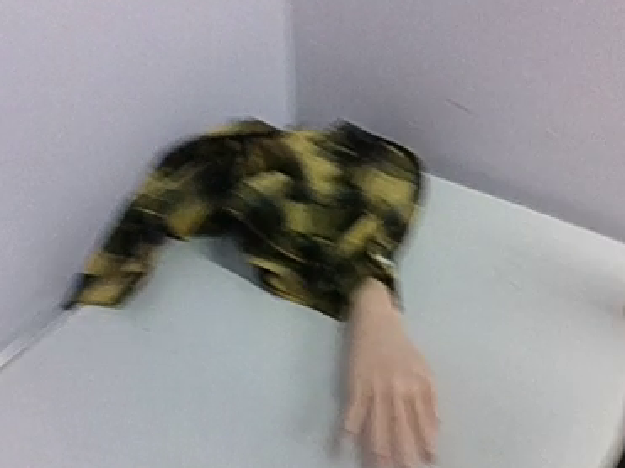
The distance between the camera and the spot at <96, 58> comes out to 63.3 cm.
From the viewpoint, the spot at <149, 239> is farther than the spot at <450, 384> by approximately 16.2 cm.
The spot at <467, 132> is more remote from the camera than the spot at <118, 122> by 13.3 cm.
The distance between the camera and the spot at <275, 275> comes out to 65.7 cm.
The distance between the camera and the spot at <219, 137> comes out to 74.7 cm.
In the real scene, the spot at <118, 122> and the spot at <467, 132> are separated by 49.7 cm, point to point.
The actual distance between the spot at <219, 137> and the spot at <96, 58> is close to 19.5 cm.
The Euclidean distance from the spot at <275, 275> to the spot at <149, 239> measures 18.2 cm.
